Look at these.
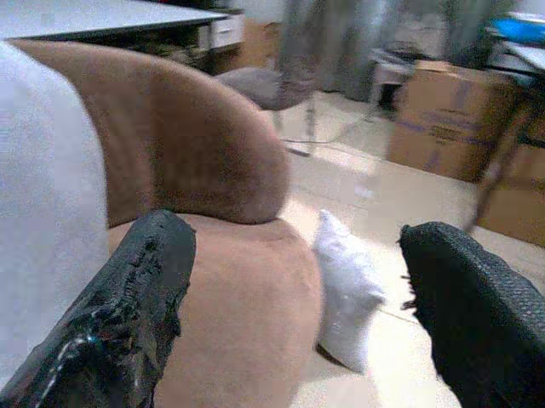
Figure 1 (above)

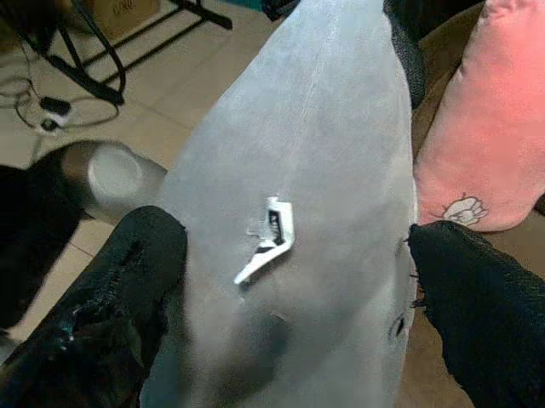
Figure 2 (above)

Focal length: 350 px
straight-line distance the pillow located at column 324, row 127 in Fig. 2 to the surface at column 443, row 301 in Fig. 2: 0.053 m
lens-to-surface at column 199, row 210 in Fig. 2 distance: 0.099 m
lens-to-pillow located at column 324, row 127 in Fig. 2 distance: 0.094 m
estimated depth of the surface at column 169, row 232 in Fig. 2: 0.088 m
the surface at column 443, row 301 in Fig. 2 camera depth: 0.084 m
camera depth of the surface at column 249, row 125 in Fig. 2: 0.093 m
